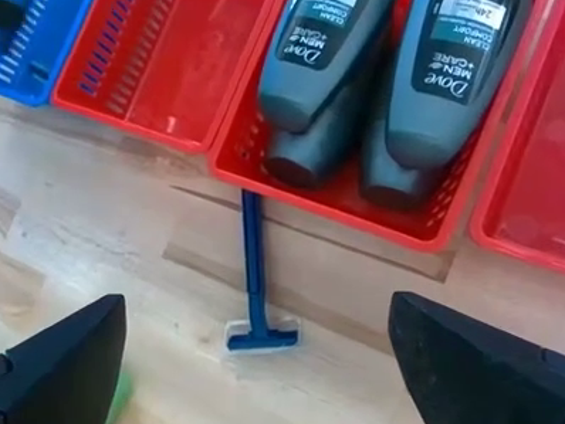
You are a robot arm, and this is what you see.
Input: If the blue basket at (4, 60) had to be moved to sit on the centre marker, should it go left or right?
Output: Right
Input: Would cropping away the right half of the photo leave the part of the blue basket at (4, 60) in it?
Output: Yes
